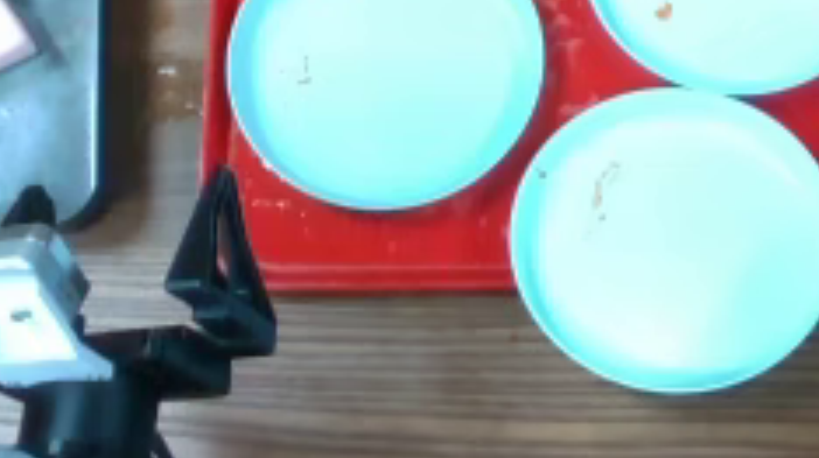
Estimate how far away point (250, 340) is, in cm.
72.8
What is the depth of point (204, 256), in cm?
69.5
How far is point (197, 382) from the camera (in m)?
0.72
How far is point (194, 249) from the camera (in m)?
0.70
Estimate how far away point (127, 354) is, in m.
0.68
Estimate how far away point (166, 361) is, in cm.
69.1
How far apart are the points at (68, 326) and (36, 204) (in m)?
0.09
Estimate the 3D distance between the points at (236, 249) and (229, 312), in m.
0.05
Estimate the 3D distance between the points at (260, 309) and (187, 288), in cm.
5.2
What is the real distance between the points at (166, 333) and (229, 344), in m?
0.05
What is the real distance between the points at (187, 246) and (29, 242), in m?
0.11
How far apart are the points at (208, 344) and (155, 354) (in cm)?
4.6
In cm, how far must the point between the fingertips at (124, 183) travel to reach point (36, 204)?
4.8
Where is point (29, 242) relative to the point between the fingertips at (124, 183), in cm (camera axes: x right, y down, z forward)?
-4.8, 2.9, 0.9
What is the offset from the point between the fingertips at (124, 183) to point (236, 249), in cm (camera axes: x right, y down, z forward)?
5.8, 3.0, -2.0
